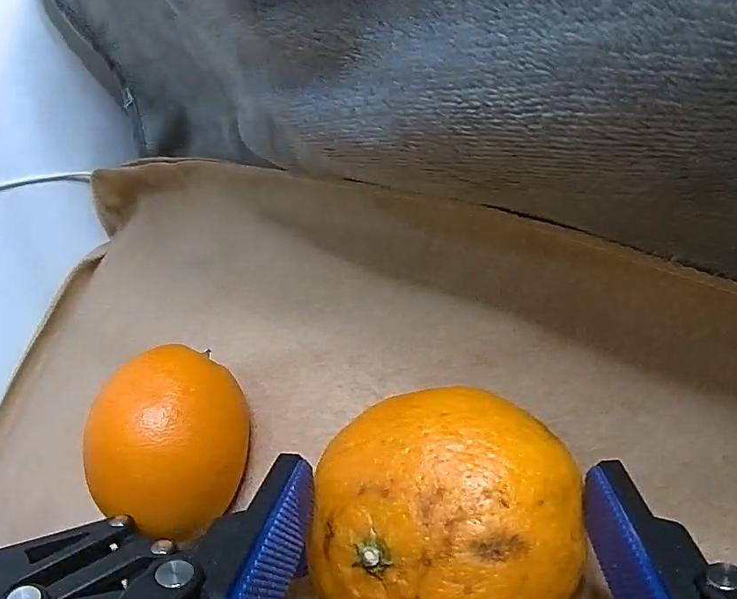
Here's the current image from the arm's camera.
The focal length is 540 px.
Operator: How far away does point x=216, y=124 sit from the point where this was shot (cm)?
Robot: ~28.2 cm
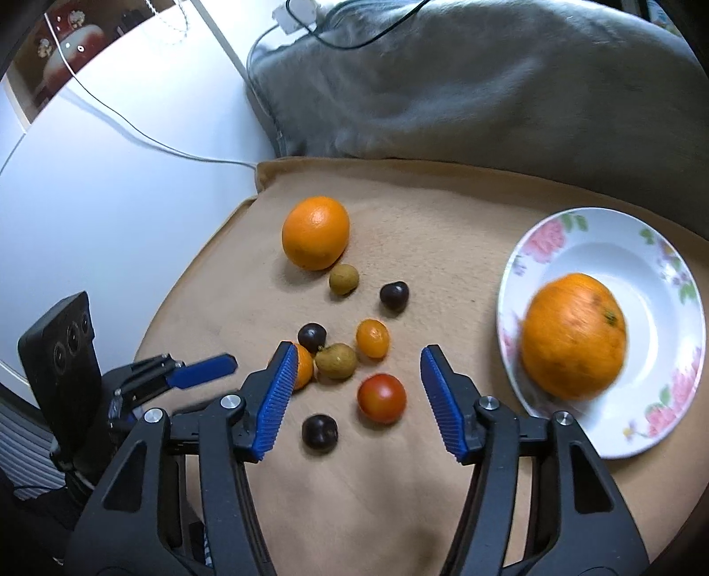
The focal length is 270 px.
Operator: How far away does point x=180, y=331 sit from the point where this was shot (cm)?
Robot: ~30.8 cm
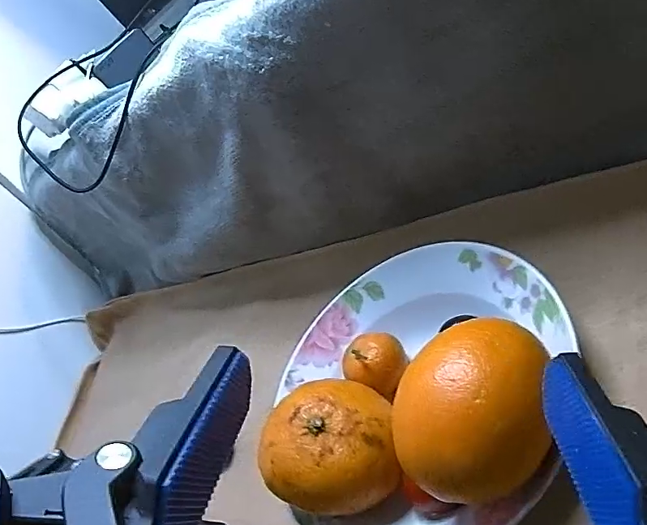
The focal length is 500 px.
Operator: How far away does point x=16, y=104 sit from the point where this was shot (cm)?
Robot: ~53.6 cm
